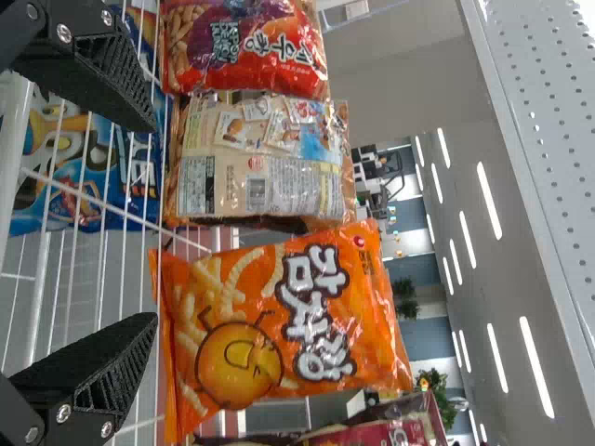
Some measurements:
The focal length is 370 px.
Now determine: the point at (444,76) or the point at (204,268), which is farther from the camera?
The point at (444,76).
From where the camera sits, does the point at (233,282) lie nearer than the point at (0,310)?
Yes.
Give the depth of the point at (160,275) relative to the camera. A rough figure will do.
About 13in.
how far away is the point at (0,321) from the camera in this shot
A rough figure will do.
About 18in.
Could you estimate how far the point at (190,414) is from the camera? A rough figure will do.
About 12in.
